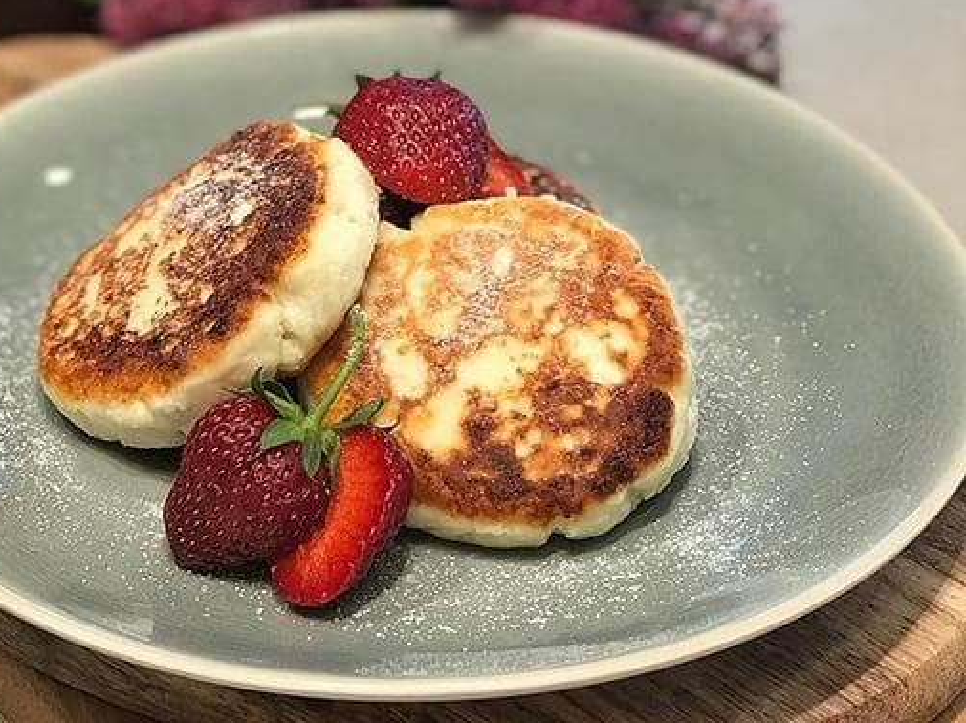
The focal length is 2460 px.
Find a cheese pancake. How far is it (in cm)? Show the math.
Location: (521, 370)
Endpoints: (395, 228), (636, 503)
Span in the image = sqrt((636 - 395)^2 + (503 - 228)^2) = 366 px
Physical span ≈ 7.3 cm
Depth = focal length * physical span / span in the image = 2460 * 7.3 / 366 = 49.1 cm
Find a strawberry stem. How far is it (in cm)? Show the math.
Location: (341, 372)
Endpoints: (310, 429), (362, 310)
Span in the image = sqrt((362 - 310)^2 + (429 - 310)^2) = 130 px
Physical span ≈ 2.4 cm
Depth = focal length * physical span / span in the image = 2460 * 2.4 / 130 = 45.4 cm
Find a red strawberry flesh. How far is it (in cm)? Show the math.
Location: (349, 521)
Endpoints: (301, 605), (395, 442)
Span in the image = sqrt((395 - 301)^2 + (605 - 442)^2) = 188 px
Physical span ≈ 3.5 cm
Depth = focal length * physical span / span in the image = 2460 * 3.5 / 188 = 45.8 cm
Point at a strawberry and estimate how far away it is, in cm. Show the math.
Location: (257, 473)
Endpoints: (180, 565), (362, 314)
Span in the image = sqrt((362 - 180)^2 + (565 - 314)^2) = 310 px
Physical span ≈ 5.8 cm
Depth = focal length * physical span / span in the image = 2460 * 5.8 / 310 = 46.0 cm
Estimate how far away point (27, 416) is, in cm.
52.6
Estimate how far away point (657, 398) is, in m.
0.48
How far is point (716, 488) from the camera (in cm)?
49.6
